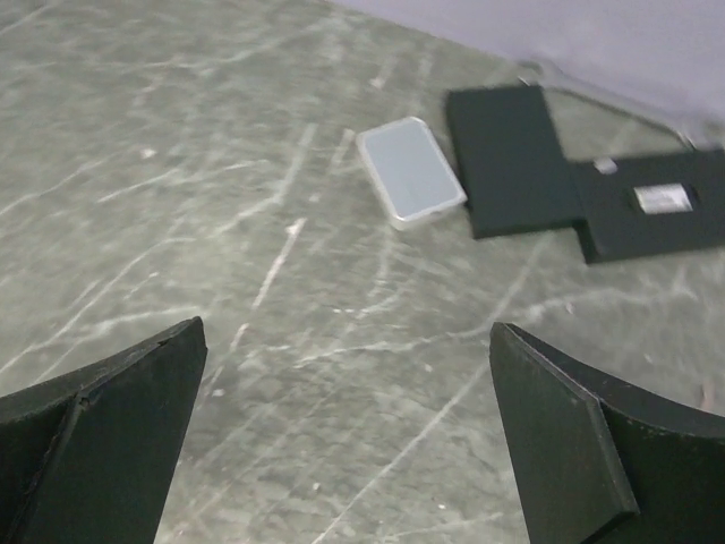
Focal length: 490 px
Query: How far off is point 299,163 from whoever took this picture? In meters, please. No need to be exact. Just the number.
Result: 0.50
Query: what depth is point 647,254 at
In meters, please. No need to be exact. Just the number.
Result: 0.44
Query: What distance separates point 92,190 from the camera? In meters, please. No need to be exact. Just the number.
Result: 0.49
